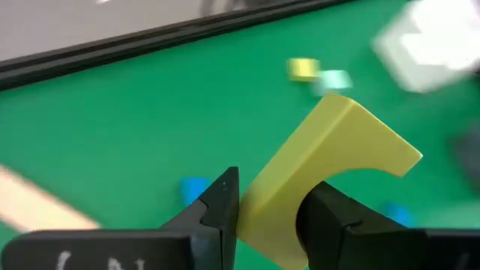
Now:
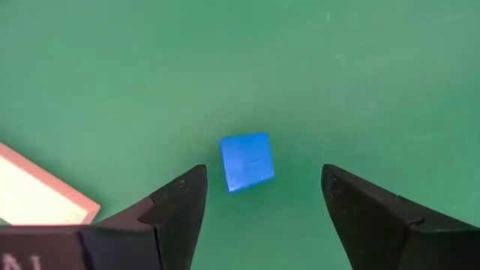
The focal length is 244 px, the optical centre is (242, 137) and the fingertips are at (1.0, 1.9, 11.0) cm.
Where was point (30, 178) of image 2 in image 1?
[49, 205]
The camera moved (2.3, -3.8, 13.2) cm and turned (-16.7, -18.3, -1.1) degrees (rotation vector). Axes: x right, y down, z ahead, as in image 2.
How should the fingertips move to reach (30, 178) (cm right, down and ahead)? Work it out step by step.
In image 1: (49, 205)
Lens distortion: small
With the camera's turn undone = (49, 205) rotated by (16.7, 18.3, 1.1) degrees = (156, 124)
Shift in x = 156 − 30 = 126 px
Pixels from centre = 156 − 242 = -86 px
Depth = (focal length × move right − pixels from centre × move ahead) / shift = (244 × 2.3 − (-86) × 13.2) / 126 = (561.2 − (-1135.2)) / 126 = 1696.4 / 126 = 13.5 cm
Right of the camera ≈ -11.9 cm
Down from the camera ≈ 2.3 cm
From the fingertips = (right, down, depth) − fingertips = (-11.9, 2.3, 13.5) − (1.0, 1.9, 11.0) = (-12.9, 0.4, 2.5) cm
Between the fingers? no
